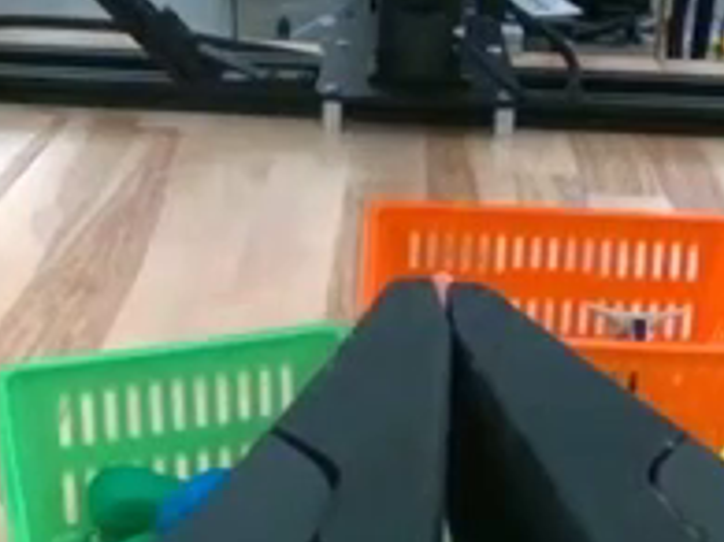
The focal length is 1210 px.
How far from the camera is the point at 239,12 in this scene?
1108 mm

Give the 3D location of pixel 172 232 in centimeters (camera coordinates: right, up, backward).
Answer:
(-9.4, 2.0, -59.6)

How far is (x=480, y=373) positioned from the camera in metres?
0.086

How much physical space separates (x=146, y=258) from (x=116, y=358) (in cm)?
20.2

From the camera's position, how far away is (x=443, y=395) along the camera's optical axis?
0.083m

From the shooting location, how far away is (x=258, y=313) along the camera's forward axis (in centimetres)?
52.3

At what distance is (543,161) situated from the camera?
2.302 feet

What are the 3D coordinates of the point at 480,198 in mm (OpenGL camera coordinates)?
(64, 40, -651)

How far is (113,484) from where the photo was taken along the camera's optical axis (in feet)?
1.206

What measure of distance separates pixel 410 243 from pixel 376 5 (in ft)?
0.968

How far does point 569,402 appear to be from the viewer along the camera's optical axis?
0.080 m

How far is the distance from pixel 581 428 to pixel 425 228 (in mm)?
413

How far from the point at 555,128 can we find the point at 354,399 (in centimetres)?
69.5

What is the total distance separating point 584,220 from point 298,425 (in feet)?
1.391

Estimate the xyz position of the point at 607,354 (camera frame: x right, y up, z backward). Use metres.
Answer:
(0.078, -0.026, -0.394)

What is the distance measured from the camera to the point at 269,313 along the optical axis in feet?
1.718

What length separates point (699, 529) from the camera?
6.4cm
